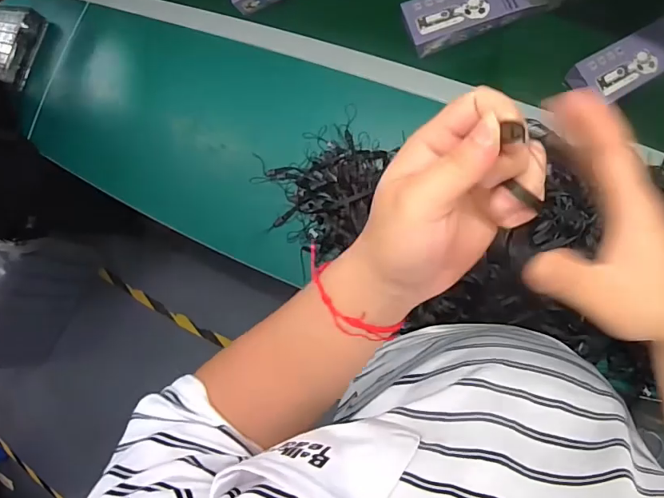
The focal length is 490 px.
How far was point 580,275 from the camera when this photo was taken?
24.1cm

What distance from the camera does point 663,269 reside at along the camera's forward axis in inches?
9.44

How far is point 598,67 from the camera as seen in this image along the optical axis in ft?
1.992

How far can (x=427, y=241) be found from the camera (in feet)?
0.800

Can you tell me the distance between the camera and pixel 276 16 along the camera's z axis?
0.820 meters

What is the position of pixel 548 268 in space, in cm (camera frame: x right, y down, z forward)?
(11.1, 1.2, 23.8)

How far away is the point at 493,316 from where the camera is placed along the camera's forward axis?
0.615 m

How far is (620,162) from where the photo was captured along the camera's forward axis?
24.1 cm

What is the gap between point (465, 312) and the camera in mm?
638

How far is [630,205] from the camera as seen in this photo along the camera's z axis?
238 mm
